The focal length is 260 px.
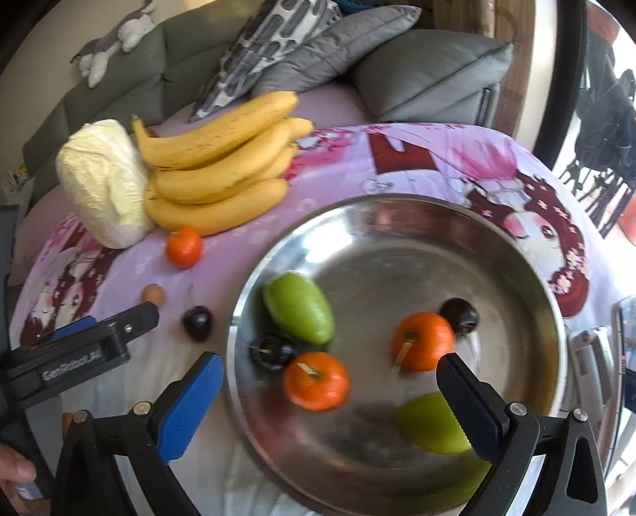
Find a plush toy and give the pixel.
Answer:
[113, 37]

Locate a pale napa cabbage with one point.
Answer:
(102, 188)

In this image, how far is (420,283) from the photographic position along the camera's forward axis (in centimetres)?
19.1

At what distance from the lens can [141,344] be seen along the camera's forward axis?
190mm

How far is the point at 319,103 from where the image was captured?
0.450 m

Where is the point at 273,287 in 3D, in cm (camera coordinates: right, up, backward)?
(-2.9, -1.9, -16.9)

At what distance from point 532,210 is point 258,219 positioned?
305 millimetres

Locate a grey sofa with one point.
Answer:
[155, 71]

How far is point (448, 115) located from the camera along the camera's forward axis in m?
0.377

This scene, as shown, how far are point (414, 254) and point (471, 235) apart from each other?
52 millimetres

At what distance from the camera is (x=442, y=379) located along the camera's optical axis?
3.61 inches

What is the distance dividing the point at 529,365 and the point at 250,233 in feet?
0.879

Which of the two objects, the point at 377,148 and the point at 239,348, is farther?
the point at 377,148

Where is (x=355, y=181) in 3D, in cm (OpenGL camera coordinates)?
(4.1, 8.5, -27.7)

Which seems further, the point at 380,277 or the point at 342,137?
the point at 342,137

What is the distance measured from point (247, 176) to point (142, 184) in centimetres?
13.4

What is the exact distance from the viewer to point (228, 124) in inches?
8.72

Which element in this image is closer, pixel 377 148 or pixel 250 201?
pixel 250 201

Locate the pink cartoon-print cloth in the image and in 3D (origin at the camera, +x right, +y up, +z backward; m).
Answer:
(448, 159), at (0.167, 0.132, -0.287)

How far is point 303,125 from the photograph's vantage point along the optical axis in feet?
0.935

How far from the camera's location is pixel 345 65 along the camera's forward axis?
17.05 inches

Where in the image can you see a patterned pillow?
(272, 37)
